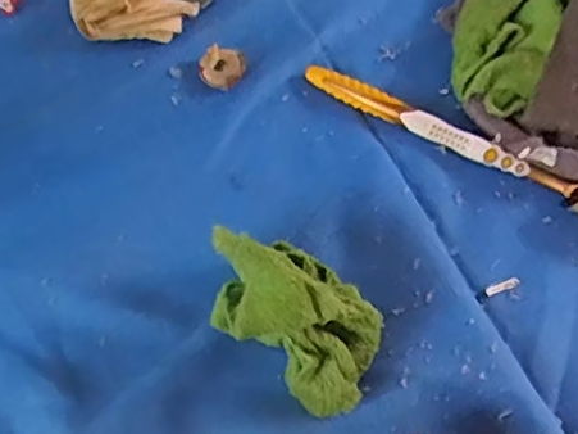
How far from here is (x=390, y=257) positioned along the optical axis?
36.0 cm

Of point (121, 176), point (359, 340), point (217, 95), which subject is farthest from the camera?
point (217, 95)

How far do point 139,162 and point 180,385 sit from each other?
123 mm

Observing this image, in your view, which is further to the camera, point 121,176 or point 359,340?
point 121,176

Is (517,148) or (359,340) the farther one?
(517,148)

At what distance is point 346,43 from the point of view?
437mm

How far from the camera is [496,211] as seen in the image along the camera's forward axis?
377 mm

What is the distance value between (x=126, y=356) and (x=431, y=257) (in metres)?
0.153

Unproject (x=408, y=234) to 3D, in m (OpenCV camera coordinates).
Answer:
(0.060, 0.009, 0.366)

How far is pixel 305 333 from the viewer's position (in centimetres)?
30.2

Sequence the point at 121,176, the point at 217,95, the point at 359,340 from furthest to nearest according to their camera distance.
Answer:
1. the point at 217,95
2. the point at 121,176
3. the point at 359,340

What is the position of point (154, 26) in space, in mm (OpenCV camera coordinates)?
(-80, -113, 428)

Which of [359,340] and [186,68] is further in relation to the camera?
[186,68]

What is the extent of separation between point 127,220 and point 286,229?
0.080 meters

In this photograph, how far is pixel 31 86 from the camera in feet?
1.341

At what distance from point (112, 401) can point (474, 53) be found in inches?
10.74

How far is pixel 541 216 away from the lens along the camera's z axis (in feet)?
1.237

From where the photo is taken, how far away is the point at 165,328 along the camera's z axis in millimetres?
334

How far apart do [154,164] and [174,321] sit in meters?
0.089

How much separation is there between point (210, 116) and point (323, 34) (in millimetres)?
91

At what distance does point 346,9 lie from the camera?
0.453 meters

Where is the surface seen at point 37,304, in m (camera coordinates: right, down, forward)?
(-0.116, 0.041, 0.331)

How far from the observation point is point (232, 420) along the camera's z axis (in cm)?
31.1
